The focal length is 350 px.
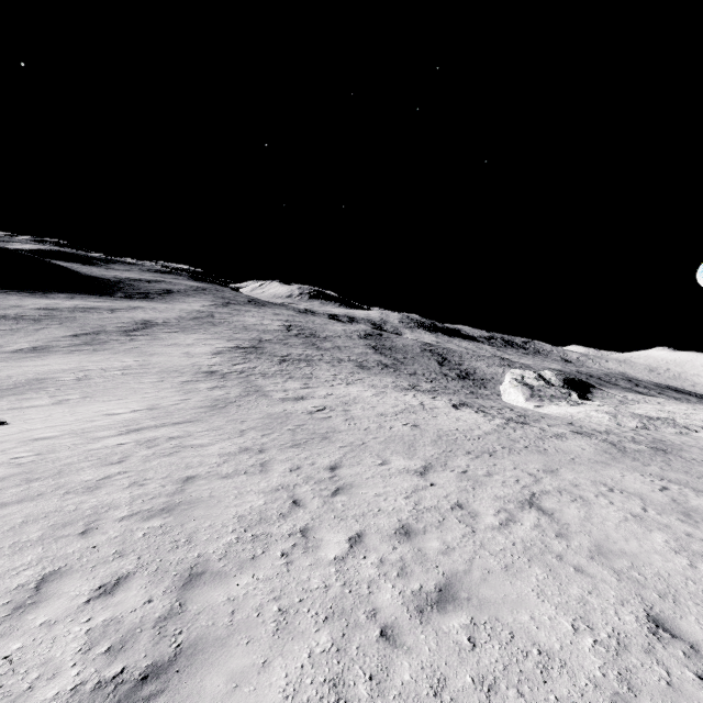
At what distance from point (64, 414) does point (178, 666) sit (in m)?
17.9

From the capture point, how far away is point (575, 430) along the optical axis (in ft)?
76.8

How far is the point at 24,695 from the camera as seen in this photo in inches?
145

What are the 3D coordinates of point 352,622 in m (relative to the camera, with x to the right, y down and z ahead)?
(0.01, 3.77, 4.90)

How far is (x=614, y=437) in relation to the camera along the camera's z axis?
21.6 metres

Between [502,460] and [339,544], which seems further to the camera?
[502,460]

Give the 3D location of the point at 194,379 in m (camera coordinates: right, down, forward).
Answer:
(-13.46, 2.41, 30.23)

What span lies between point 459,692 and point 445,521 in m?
4.16

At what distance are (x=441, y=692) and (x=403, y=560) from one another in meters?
2.44

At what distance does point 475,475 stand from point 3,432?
59.9 ft

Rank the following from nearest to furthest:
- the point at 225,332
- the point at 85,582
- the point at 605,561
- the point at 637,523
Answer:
the point at 85,582 < the point at 605,561 < the point at 637,523 < the point at 225,332

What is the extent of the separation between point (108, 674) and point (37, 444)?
11566 mm

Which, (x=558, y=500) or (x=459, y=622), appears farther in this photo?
(x=558, y=500)

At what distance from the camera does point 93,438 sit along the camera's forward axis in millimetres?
12914

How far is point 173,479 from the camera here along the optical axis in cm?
930

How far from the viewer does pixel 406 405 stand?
26188mm

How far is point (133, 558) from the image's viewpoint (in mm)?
5973

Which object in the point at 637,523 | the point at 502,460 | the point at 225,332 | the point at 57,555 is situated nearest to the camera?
the point at 57,555

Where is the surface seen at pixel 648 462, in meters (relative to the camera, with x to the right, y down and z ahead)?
(12.79, 4.80, 15.13)

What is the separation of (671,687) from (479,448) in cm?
1100

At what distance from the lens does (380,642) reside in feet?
15.1

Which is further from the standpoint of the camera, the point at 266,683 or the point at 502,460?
the point at 502,460

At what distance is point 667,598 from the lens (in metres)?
5.86
